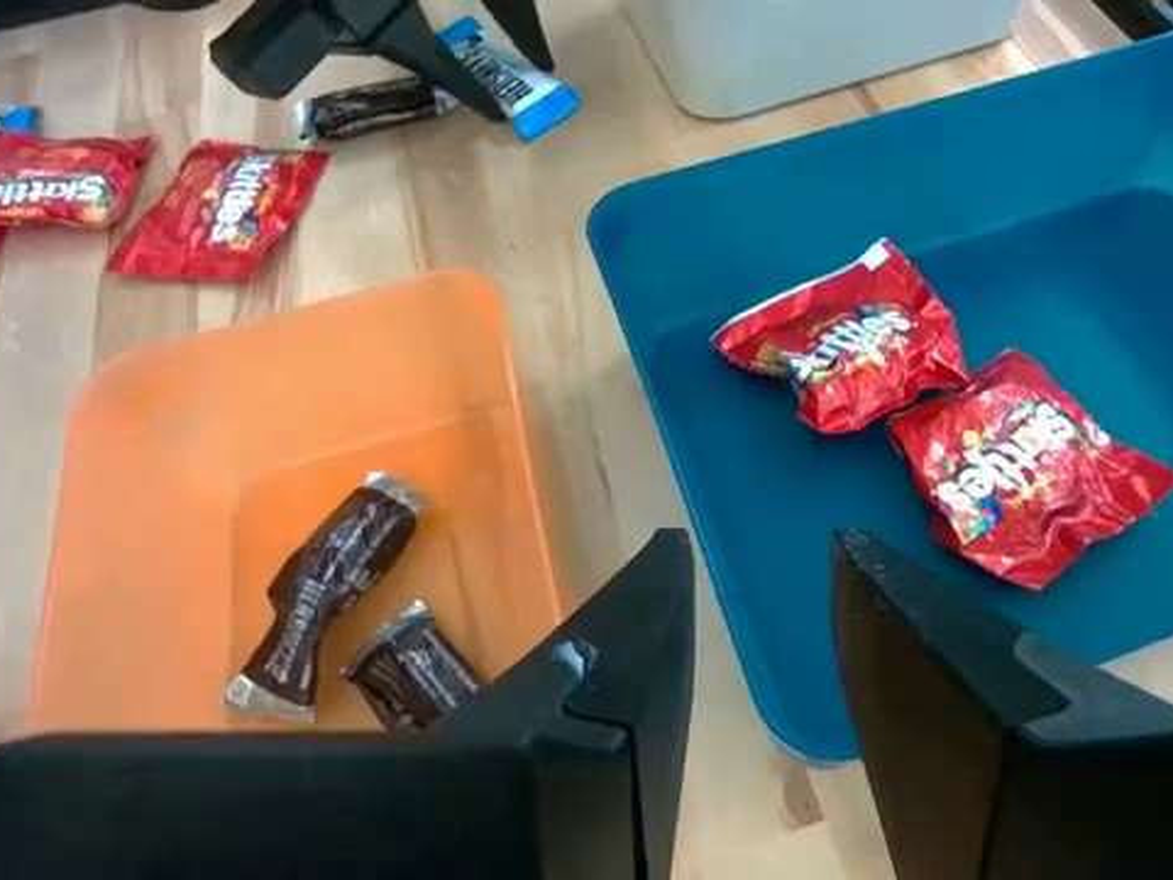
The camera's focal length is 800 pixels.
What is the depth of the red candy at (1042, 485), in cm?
25.5
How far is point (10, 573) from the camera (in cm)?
27.4
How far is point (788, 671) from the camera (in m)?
0.24
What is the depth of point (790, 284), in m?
0.31
